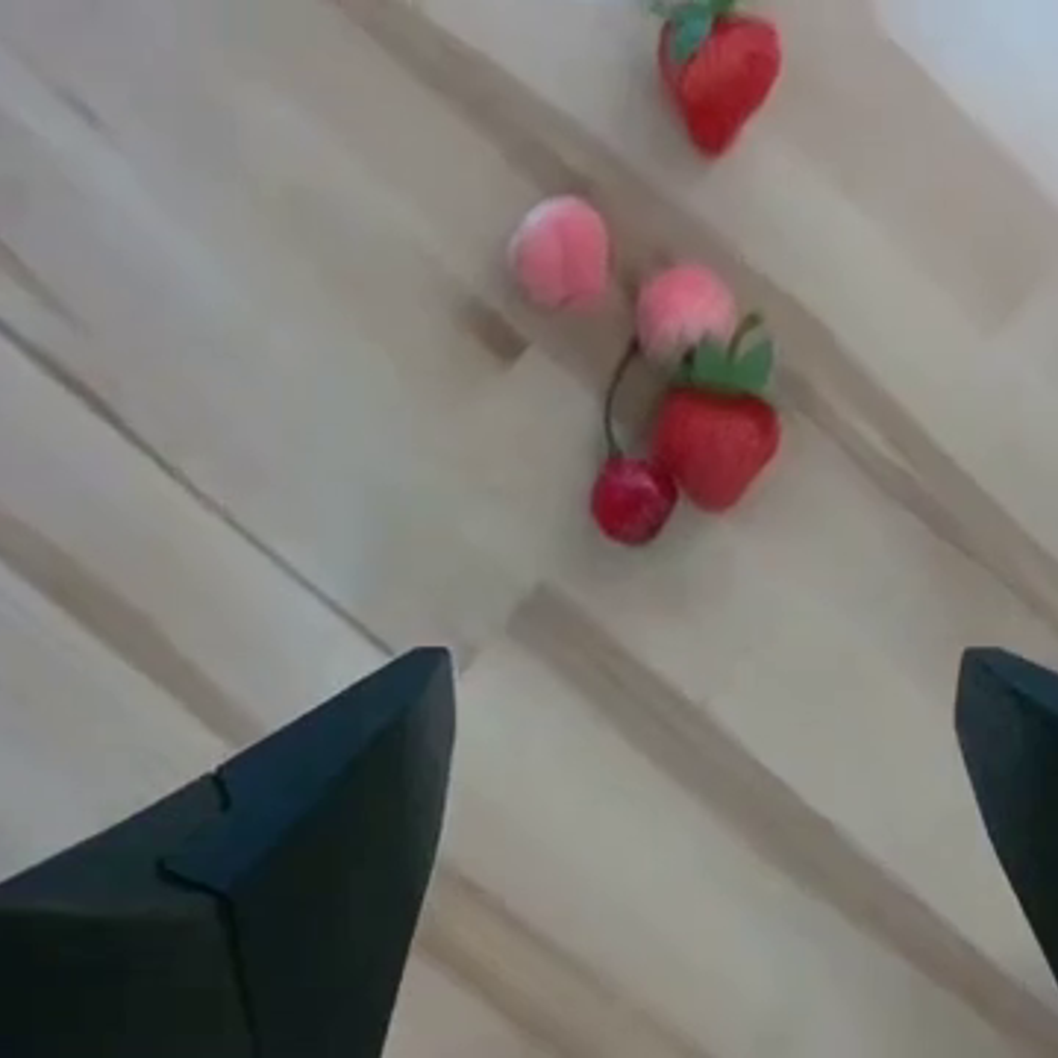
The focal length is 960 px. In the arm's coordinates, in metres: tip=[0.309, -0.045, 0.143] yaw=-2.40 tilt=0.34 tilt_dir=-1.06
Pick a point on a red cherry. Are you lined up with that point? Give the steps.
Red cherry: at (636, 495)
Going straight down, the gripper lands at: (640, 579)
Error right in the picture ≈ -0.002 m
Error up in the picture ≈ 0.024 m
Picture right, in the arm's axes = (cos(yaw), sin(yaw)) = (cos(-2.40), sin(-2.40)) = (-0.737, -0.675)
Picture up, in the arm's axes = (-sin(yaw), cos(yaw)) = (0.675, -0.737)
Move = error right · picture right + error up · picture up = -0.002 · (-0.737, -0.675) + 0.024 · (0.675, -0.737) = (0.018, -0.016) m
New position = tip + move = (0.309, -0.045) + (0.018, -0.016) = (0.327, -0.061) m
Distance to move = √(0.018² + (-0.016)²) = 0.024 m
Lined up (within 0.02 m)? 0.024 ≥ 0.02, so no
